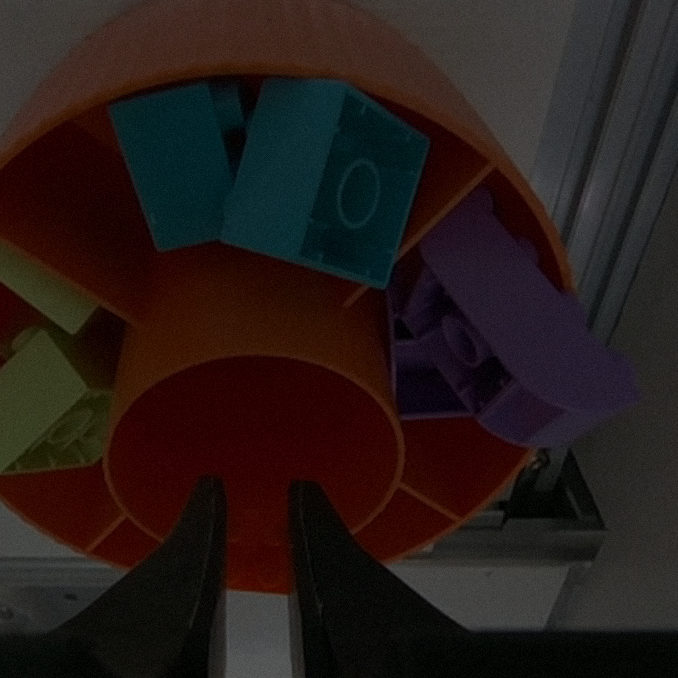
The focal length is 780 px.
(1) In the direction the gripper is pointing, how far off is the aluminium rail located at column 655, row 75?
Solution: Roughly 157mm.
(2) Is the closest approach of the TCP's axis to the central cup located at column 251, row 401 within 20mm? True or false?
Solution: False.
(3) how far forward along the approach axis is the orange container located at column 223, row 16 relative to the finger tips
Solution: Roughly 85mm.
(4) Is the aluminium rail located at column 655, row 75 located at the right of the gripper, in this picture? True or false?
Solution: True.
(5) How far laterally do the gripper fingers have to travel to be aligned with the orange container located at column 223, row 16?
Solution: Left: 7mm.
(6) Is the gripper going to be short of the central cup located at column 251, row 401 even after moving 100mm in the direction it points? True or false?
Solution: False.
